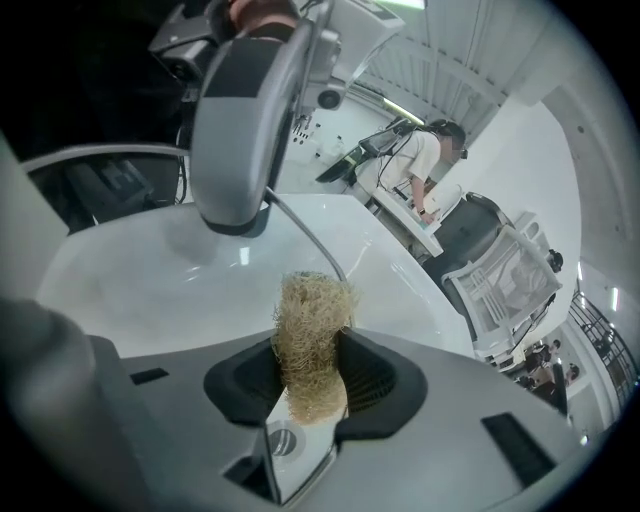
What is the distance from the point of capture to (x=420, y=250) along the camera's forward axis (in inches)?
29.20

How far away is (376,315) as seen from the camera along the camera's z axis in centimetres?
24.4

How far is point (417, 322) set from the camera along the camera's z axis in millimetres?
214

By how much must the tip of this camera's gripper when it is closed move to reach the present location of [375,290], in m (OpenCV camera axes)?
(0.109, 0.013, 0.145)

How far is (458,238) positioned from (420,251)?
597mm

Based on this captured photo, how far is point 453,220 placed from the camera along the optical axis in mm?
1063

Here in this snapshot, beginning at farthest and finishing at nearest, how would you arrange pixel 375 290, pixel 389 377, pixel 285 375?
pixel 375 290 > pixel 285 375 > pixel 389 377

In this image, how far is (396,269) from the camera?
244 mm

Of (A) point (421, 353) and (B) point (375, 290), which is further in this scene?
(B) point (375, 290)

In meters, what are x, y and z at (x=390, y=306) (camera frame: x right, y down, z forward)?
(0.126, 0.093, 0.239)

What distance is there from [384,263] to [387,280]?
0.030m

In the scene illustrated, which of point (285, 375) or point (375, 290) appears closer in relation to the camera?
point (285, 375)

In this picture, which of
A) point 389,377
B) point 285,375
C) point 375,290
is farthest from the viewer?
point 375,290

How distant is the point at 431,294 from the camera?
24.7 cm

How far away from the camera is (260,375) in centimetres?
6.2

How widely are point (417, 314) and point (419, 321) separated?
12mm

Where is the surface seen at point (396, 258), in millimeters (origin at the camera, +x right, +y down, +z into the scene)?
(142, 10, 254)

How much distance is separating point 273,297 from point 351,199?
9.72 inches

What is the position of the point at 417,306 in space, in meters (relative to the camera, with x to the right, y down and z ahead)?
(0.170, 0.091, 0.223)

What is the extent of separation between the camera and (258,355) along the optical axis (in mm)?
62

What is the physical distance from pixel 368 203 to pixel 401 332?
73.2cm

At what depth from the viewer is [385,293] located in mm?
245

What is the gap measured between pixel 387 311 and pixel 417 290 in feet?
0.211

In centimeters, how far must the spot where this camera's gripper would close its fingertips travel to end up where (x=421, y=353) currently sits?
7.6

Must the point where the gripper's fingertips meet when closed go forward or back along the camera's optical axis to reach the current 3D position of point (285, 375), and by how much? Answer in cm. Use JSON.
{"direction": "back", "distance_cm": 2.4}
